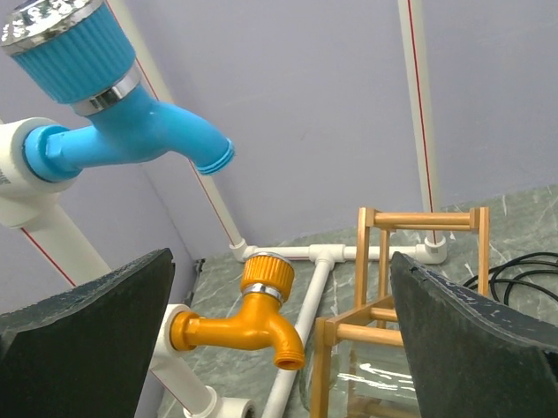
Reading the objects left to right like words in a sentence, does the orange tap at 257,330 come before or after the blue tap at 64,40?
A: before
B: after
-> B: after
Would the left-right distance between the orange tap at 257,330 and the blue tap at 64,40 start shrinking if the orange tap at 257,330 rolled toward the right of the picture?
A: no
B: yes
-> A: no
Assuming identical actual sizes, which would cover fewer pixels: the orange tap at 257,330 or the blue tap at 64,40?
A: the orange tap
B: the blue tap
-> A: the orange tap
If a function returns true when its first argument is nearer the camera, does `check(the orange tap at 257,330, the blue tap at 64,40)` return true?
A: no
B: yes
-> A: no
